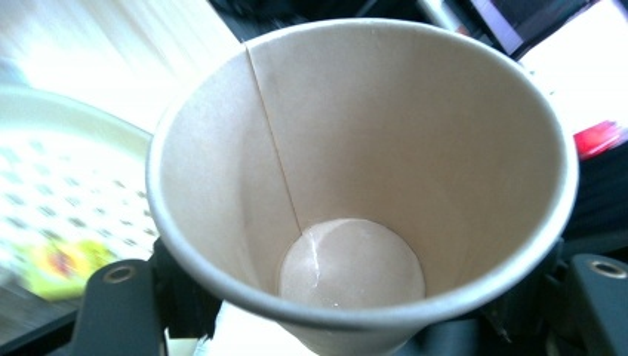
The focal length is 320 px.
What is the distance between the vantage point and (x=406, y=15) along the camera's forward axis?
5.907ft

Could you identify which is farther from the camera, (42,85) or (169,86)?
(169,86)

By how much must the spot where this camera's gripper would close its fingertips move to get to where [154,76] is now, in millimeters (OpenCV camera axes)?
(-182, -117, 238)

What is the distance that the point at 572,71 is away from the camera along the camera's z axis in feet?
4.262

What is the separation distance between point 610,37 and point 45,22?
1.686m

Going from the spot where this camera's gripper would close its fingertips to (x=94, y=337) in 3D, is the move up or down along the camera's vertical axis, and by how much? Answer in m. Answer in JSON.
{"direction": "down", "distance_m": 0.019}

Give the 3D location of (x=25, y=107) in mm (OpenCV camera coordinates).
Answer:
(-227, -55, 253)

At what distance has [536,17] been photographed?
131.9 cm

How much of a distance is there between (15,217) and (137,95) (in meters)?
0.156

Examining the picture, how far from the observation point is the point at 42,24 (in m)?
0.294

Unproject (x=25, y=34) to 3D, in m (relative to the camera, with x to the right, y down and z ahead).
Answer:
(-0.251, -0.125, 0.280)

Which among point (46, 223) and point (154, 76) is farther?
point (154, 76)

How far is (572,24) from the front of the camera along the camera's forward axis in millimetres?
1256

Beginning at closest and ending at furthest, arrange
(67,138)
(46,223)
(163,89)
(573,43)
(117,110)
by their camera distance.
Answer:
(46,223) < (67,138) < (117,110) < (163,89) < (573,43)

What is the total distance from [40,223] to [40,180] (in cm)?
3.3

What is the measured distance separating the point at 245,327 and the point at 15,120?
246mm

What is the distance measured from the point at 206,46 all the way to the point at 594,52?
4.964 feet

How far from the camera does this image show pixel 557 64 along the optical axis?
4.329ft

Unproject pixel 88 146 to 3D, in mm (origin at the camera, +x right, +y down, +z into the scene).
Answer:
(-189, -26, 268)

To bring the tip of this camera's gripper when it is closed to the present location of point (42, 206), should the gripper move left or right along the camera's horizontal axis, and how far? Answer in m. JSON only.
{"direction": "left", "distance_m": 0.203}

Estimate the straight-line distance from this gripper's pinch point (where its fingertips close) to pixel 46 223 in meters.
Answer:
0.229

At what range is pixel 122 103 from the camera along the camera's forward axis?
1.018 feet

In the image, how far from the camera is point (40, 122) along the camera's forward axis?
0.254 meters

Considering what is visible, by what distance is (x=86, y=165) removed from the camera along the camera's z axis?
0.853 ft

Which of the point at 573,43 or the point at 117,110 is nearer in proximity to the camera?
the point at 117,110

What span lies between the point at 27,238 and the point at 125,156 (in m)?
0.094

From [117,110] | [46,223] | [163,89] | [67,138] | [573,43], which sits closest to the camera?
[46,223]
